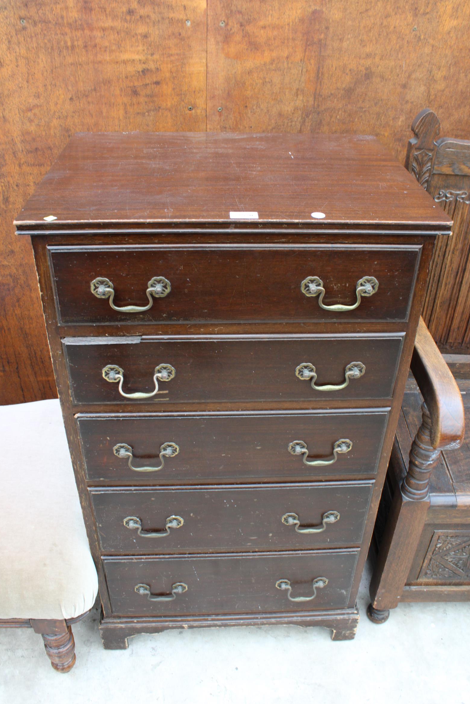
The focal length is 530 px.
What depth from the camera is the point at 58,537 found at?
1378mm

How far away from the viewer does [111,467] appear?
4.04 ft

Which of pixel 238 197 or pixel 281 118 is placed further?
pixel 281 118

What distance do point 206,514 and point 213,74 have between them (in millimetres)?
1193

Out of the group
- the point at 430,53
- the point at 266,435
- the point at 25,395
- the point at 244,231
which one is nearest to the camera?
the point at 244,231

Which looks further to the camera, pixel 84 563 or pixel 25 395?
pixel 25 395

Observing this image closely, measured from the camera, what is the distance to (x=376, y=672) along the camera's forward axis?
1.55 meters

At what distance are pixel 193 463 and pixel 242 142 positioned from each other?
2.58 feet

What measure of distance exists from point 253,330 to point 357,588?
35.3 inches

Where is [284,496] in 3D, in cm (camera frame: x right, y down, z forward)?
(12, 36, 132)

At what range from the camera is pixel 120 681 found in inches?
59.9

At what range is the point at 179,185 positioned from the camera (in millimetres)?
1072

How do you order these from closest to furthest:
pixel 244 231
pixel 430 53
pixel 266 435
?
pixel 244 231 < pixel 266 435 < pixel 430 53

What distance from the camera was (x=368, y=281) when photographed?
1.02 m

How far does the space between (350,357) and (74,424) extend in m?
0.61

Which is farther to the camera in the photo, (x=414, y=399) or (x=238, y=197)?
(x=414, y=399)

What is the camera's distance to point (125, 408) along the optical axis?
1.15 meters

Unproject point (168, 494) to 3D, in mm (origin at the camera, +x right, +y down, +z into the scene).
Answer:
(-162, 346, 1290)

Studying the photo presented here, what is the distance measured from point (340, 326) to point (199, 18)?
953 millimetres

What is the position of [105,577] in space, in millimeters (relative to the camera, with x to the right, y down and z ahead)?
(-344, 602, 1422)

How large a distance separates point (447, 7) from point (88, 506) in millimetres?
1585

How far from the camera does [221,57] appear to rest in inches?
57.4

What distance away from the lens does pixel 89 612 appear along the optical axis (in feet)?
5.46
